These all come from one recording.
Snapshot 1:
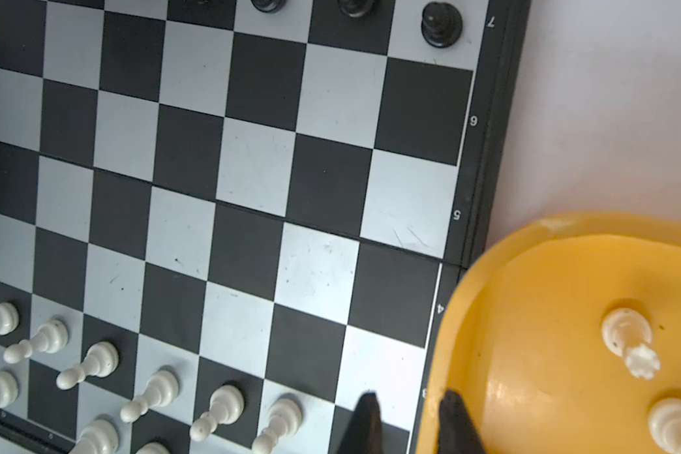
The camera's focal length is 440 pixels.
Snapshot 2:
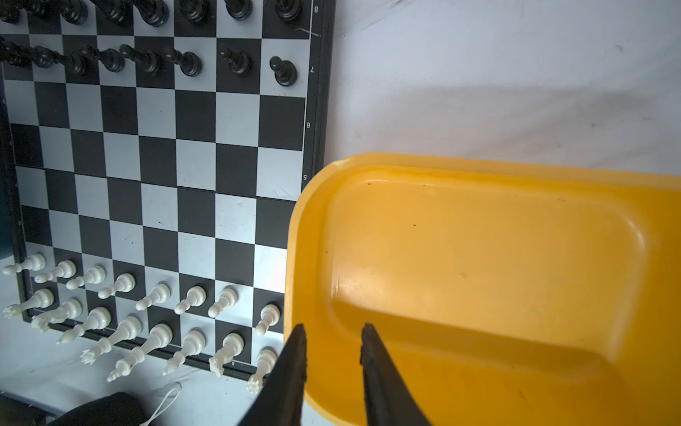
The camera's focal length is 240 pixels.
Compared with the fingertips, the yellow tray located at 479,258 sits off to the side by 11.5 centimeters to the right.
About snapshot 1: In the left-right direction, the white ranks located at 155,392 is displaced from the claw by 11.7 centimeters to the left.
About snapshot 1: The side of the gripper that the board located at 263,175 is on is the left.
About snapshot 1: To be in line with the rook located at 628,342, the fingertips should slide 8.4 centimeters to the right.
